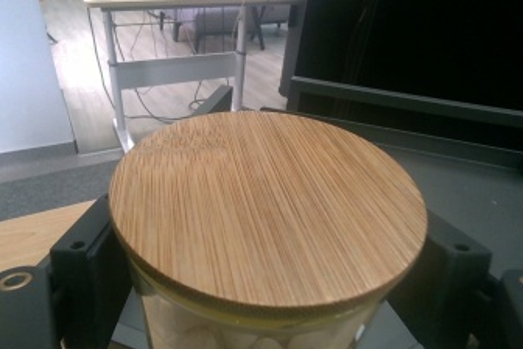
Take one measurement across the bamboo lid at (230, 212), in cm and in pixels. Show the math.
Physical size ~ 6.3 cm
Endpoints: (111, 212), (424, 212)
Apparent size = 424 - 111 = 313 px
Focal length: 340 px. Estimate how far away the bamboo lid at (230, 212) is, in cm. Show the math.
Distance from the camera = focal length * physical size / apparent size = 340 * 6.3 / 313 = 6.8 cm
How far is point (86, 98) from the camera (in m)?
2.378
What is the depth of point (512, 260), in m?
0.218
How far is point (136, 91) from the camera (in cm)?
239.7
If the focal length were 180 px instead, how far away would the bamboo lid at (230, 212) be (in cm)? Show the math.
Distance from the camera = focal length * physical size / apparent size = 180 * 6.3 / 313 = 3.6 cm
